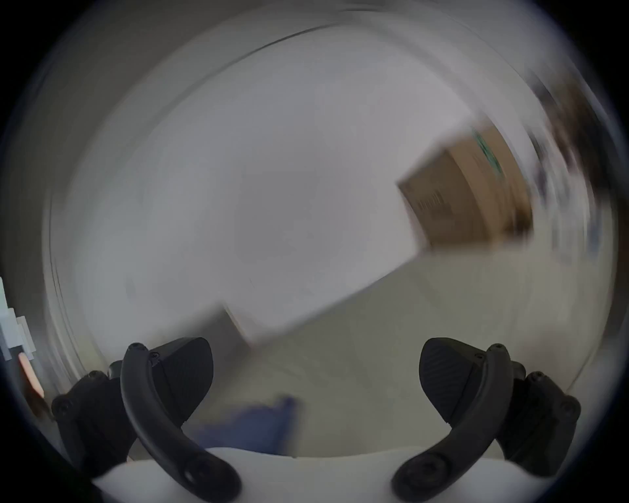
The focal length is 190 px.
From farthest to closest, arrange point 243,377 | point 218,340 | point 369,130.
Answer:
point 369,130 → point 218,340 → point 243,377

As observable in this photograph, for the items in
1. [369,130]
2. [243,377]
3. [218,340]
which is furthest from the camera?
[369,130]

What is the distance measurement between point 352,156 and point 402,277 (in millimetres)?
881

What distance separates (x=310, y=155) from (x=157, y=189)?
1408 millimetres

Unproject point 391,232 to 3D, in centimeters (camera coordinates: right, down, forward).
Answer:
(53.0, -13.6, 120.8)

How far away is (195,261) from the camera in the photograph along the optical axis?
124.5 centimetres

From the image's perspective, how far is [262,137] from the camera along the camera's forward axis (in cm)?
120.5

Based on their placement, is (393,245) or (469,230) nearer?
(469,230)

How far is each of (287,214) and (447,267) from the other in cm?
100.0

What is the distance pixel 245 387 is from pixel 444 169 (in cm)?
129.0

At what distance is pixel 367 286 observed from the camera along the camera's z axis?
1.17 metres

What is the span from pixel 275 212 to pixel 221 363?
39.92 inches

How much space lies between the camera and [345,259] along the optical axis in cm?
122.5

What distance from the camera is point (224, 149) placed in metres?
1.22

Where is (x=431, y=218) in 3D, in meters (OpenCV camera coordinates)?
(0.736, -0.216, 1.020)

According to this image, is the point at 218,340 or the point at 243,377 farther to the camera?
the point at 218,340

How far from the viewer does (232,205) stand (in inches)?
48.36

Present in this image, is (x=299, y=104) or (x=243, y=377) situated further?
(x=299, y=104)

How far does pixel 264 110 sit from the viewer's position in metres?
1.19

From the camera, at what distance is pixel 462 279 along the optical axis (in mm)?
571

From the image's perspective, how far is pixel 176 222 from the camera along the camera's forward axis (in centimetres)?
123.9

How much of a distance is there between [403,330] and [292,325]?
30.64 inches

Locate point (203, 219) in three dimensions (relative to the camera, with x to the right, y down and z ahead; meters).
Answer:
(-0.839, -0.248, 1.234)
